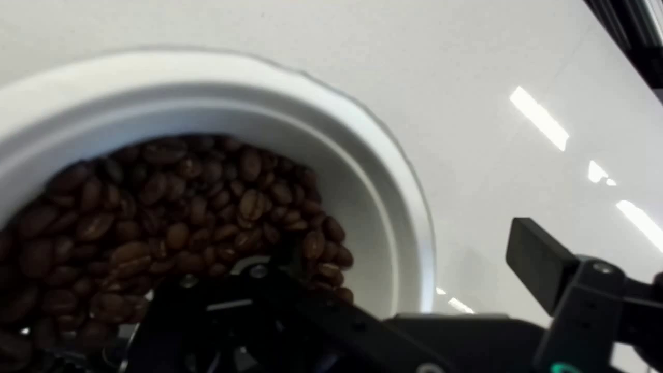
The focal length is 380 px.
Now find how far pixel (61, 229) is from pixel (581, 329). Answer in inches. around 6 inches
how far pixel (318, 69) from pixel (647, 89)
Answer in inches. around 7 inches
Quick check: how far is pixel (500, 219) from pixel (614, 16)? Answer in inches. around 5 inches
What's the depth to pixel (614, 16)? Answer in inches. around 8 inches
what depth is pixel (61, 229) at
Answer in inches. around 5 inches
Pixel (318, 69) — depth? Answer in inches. around 6 inches
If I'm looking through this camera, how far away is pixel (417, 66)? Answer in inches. around 6 inches
